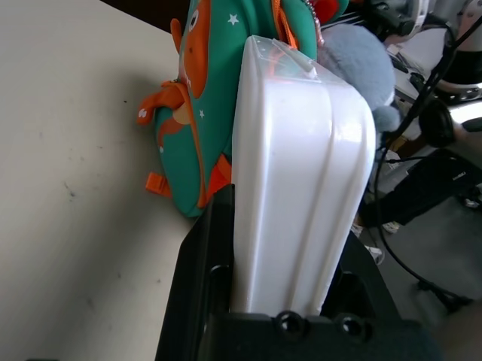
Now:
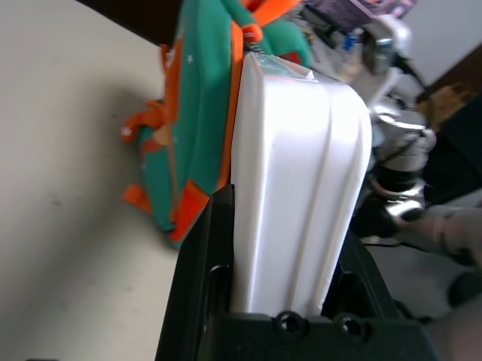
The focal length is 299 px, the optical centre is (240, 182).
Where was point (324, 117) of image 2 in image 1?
moved
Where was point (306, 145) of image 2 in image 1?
moved
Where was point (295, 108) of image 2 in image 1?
moved
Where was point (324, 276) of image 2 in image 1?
moved
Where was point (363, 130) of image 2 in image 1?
on the gripper
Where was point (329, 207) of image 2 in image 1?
moved
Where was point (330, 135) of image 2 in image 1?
moved
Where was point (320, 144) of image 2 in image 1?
moved
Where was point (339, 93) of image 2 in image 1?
on the gripper
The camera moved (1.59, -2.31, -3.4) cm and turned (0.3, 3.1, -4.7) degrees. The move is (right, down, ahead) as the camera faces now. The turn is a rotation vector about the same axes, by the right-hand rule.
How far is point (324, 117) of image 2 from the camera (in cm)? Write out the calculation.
Same point in image 1: it moved, so can't triangulate
Depth by eye ≈ 7.0 cm
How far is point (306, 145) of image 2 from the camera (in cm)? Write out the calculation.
Same point in image 1: it moved, so can't triangulate
Depth by eye ≈ 7.0 cm
